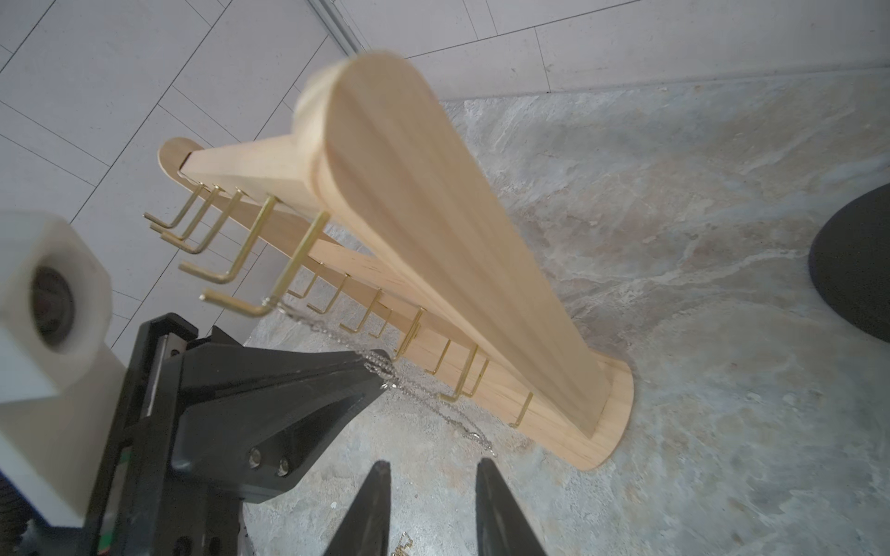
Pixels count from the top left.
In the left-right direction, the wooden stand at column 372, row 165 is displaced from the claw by 1.1 cm left.
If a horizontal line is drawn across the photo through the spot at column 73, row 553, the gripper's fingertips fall above it.
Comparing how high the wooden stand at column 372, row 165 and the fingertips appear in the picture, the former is higher.
